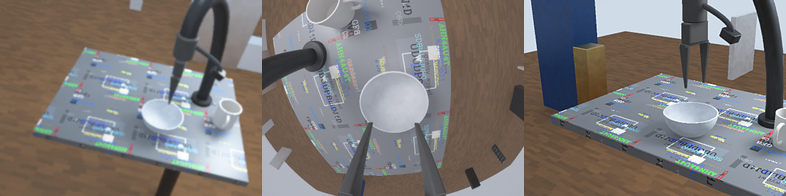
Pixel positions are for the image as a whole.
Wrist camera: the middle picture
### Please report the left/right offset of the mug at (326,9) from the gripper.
left by 7 inches

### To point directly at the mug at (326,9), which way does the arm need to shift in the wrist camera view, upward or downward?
up

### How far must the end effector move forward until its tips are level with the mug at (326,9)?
5 inches

